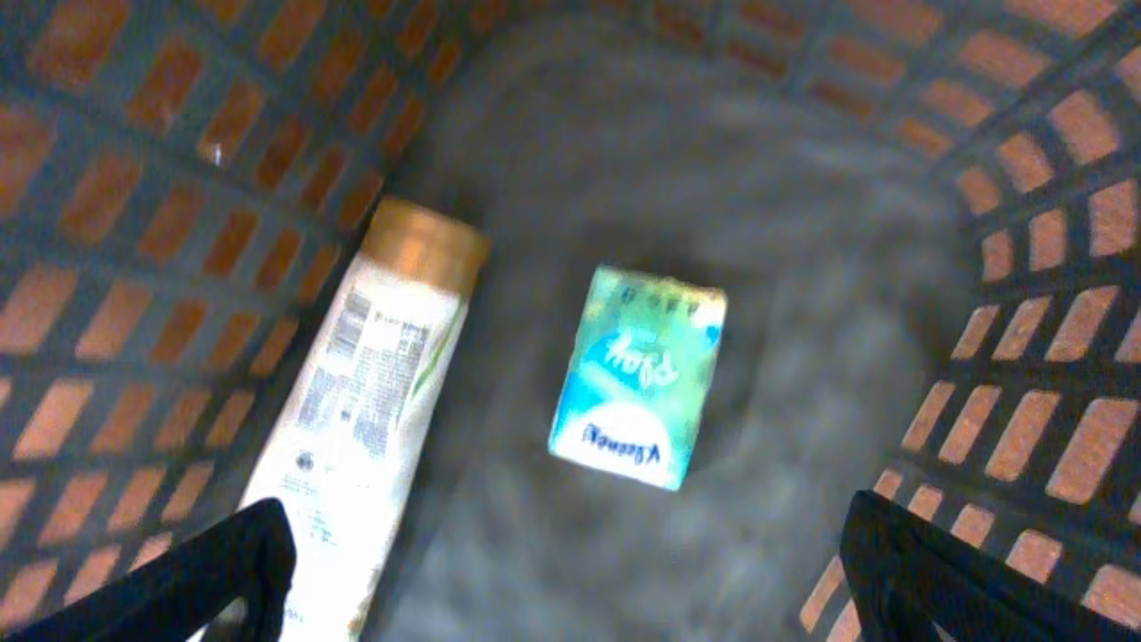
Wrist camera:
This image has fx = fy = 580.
If a printed copy of the photo were rotated by 180 degrees twice, where would the white tube be, left or right?
left

If a marble started at the white tube and rolled straight toward the left edge of the photo, would it cross the photo's centre line?
no

